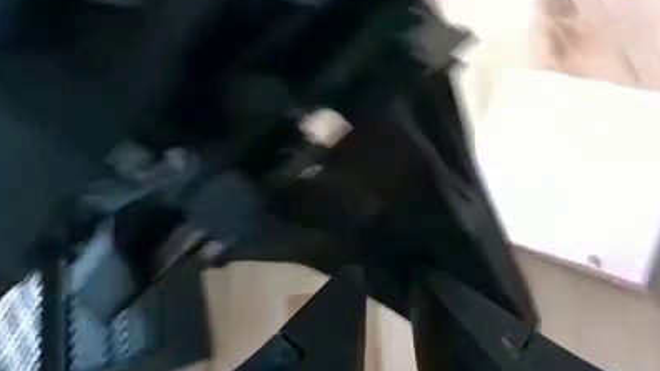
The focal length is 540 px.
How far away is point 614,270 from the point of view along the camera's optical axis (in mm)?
181

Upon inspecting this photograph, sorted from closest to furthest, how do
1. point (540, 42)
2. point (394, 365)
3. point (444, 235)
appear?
point (444, 235) < point (394, 365) < point (540, 42)

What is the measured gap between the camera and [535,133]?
216 mm

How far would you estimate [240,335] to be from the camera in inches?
9.77

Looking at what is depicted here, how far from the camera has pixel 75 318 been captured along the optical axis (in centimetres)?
29.0

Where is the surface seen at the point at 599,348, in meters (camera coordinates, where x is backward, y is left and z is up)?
(-0.183, -0.094, -0.057)

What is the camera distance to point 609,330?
18.4 centimetres

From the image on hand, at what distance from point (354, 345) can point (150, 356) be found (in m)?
0.20

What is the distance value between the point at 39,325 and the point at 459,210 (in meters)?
0.27

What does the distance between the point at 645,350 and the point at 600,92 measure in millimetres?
99

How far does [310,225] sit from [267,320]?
135 mm

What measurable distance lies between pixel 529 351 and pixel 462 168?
0.06 m

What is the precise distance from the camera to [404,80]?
11.0cm

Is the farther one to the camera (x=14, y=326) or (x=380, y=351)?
(x=14, y=326)

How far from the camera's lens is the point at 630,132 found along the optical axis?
199 millimetres

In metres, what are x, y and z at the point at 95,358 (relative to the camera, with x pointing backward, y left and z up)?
(-0.273, 0.118, -0.088)

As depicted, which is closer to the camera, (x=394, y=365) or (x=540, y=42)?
(x=394, y=365)

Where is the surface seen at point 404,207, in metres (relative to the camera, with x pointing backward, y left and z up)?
(-0.121, -0.017, -0.005)

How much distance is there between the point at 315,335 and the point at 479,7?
0.23 meters

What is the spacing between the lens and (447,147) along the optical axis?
0.12 metres

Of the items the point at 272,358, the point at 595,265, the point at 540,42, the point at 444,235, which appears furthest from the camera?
the point at 540,42

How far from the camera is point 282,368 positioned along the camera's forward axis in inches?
2.52
